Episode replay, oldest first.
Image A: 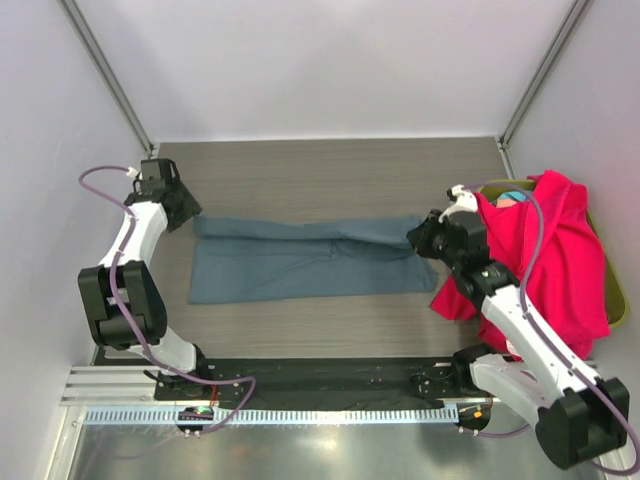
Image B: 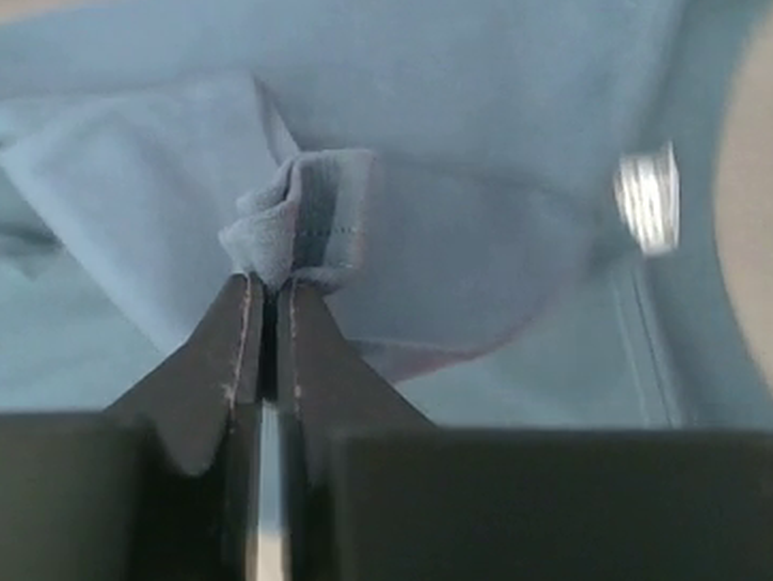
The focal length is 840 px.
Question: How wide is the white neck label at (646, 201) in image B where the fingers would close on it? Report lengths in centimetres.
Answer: 2.0 centimeters.

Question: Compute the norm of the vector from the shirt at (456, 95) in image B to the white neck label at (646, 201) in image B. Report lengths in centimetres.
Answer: 7.6 centimeters.

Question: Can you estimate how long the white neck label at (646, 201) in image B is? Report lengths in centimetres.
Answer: 3.3 centimeters.

